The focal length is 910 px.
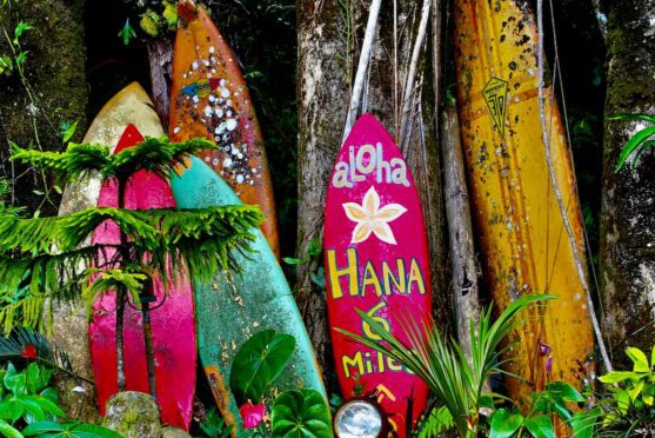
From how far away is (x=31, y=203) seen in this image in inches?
140

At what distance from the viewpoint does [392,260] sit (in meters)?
3.24

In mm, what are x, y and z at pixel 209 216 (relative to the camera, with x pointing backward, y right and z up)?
(-2567, -332, 8)

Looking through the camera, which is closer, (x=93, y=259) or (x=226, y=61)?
(x=93, y=259)

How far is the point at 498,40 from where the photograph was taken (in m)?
3.61

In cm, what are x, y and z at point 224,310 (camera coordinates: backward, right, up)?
(-333, -38, -33)

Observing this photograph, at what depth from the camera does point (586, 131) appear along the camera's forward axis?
3801 mm

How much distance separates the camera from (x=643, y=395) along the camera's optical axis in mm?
2456

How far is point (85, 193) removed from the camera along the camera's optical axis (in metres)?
3.48

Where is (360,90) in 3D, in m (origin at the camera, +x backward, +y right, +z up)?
(-3.45, 0.12, 0.48)

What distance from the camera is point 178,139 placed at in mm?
3704

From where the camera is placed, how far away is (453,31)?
3.76m

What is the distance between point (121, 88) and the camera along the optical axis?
13.3 feet

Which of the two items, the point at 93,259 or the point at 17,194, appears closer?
the point at 93,259

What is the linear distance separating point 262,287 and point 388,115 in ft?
2.68

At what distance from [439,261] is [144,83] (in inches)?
62.0

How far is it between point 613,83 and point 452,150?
647mm

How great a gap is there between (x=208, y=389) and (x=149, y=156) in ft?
3.52

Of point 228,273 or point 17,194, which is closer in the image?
point 228,273

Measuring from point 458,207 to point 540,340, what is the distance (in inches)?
23.2

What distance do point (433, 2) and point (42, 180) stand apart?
1682 mm
